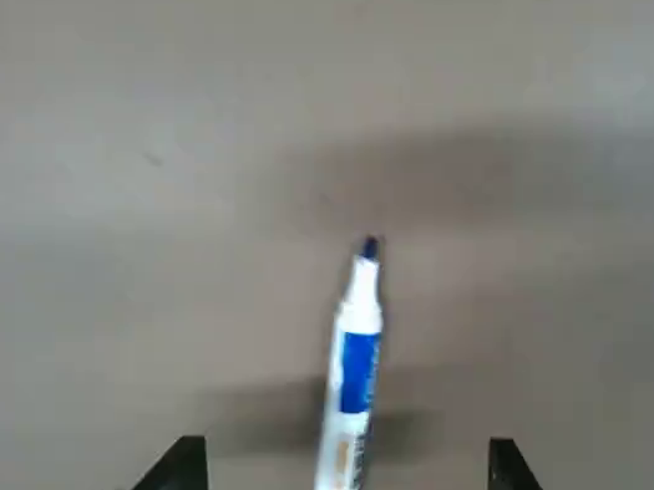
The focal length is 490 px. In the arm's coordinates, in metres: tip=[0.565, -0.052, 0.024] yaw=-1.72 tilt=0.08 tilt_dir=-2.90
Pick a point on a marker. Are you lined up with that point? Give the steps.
Marker: pixel (349, 396)
Going straight down, the gripper lands at: (351, 427)
Offset right in the picture ≈ 0.000 m
Offset up in the picture ≈ 0.012 m
Picture right, in the arm's axes = (cos(yaw), sin(yaw)) = (cos(-1.72), sin(-1.72)) = (-0.149, -0.989)
Picture up, in the arm's axes = (-sin(yaw), cos(yaw)) = (0.989, -0.149)
Move = offset right * picture right + offset up * picture up = 0.000 * (-0.149, -0.989) + 0.012 * (0.989, -0.149) = (0.012, -0.002) m
Target = tip + move = (0.565, -0.052) + (0.012, -0.002) = (0.577, -0.054) m
Distance to move = sqrt(0.012^2 + (-0.002)^2) = 0.012 m
Lined up (within 0.02 m)? 0.012 < 0.02, so yes
